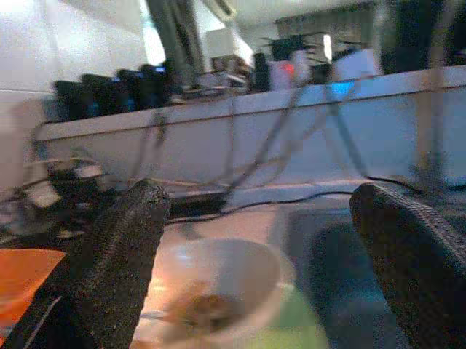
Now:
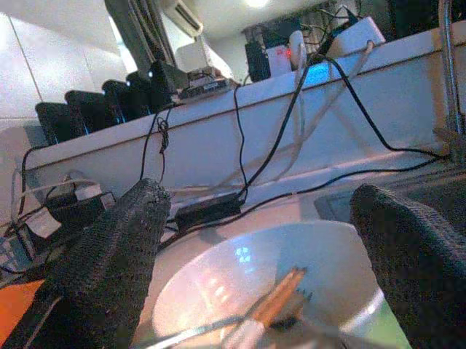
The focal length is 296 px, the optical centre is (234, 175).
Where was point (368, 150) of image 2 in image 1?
[349, 174]
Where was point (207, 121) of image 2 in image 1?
[204, 123]
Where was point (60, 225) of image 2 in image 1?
[58, 198]
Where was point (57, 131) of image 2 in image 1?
[70, 108]
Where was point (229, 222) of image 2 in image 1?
[211, 220]
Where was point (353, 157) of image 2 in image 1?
[335, 177]
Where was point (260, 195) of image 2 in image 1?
[244, 199]
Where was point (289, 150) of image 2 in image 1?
[276, 160]
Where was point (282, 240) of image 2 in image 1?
[229, 251]
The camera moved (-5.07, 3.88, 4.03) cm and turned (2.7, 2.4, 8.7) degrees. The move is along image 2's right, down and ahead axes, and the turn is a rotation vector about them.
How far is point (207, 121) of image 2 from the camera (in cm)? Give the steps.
In image 1: (204, 123)
Lens distortion: small
Corrected for the turn = (204, 123) rotated by (-2.7, -2.4, -8.7) degrees = (185, 143)
Parallax in x = 185 − 207 = -22 px
Pixels from centre = 185 − 234 = -49 px
Depth = (focal length × move right − pixels from centre × move ahead) / parallax = (296 × (-5.07) − (-49) × 4.03) / (-22) = (-1500.72 − (-197.47)) / (-22) = -1303.25 / (-22) = 59.2 cm
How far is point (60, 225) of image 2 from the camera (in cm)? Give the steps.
In image 1: (58, 198)
Lens distortion: small
Corrected for the turn = (58, 198) rotated by (-2.7, -2.4, -8.7) degrees = (46, 241)
Parallax in y = 241 − 225 = 16 px
Pixels from centre = 241 − 175 = 66 px
Depth = (focal length × move down − pixels from centre × move ahead) / parallax = (296 × 3.88 − 66 × 4.03) / 16 = (1148.48 − 265.98) / 16 = 882.5 / 16 = 55.2 cm
